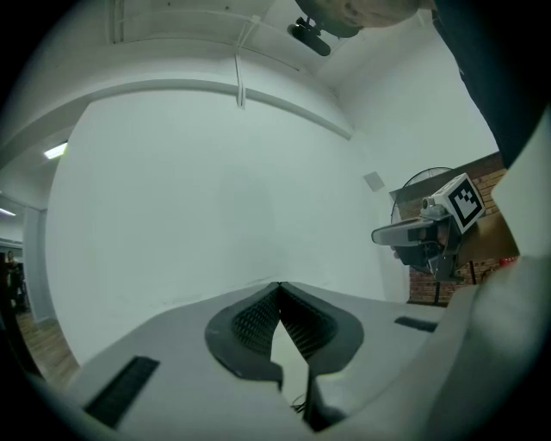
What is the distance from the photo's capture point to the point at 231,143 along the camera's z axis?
22.29 inches

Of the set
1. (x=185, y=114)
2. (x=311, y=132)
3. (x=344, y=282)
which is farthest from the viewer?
(x=311, y=132)

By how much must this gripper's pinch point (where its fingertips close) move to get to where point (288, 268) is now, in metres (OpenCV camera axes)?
(0.047, 0.176, 0.462)

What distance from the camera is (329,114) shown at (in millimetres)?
1089

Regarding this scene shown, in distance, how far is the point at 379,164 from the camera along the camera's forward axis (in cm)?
116.4

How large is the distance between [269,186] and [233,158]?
0.215m

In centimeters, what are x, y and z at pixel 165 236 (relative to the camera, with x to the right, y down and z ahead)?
(-38.8, 6.4, 37.2)

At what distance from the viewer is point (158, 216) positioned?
0.371 metres

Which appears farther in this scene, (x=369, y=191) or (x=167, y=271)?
(x=369, y=191)

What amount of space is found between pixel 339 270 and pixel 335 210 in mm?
391

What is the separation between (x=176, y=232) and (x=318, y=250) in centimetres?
66.6

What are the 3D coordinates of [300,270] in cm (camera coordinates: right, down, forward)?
(11.7, 25.5, 59.9)

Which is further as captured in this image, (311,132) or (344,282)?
(311,132)

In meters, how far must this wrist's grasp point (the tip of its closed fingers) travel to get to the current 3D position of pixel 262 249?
0.438

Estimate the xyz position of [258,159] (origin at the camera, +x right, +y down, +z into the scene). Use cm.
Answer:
(-9.1, -29.7, 62.2)

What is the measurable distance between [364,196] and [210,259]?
1.339 metres

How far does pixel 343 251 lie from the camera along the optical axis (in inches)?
30.70

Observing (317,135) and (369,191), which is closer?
(317,135)

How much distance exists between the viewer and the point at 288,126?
803 mm

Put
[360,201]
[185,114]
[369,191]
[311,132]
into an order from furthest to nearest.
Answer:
[369,191], [360,201], [311,132], [185,114]

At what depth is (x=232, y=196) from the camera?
1.708 ft

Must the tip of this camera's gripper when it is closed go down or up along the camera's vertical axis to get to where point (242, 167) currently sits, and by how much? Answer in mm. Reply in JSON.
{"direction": "up", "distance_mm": 289}

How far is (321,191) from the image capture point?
0.798 m

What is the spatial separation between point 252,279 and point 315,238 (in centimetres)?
39.2

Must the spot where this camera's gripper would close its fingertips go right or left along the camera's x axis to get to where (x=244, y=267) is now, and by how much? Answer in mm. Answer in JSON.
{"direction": "left", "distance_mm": 133}

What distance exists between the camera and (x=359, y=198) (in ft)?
3.434

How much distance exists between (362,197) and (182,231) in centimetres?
136.4
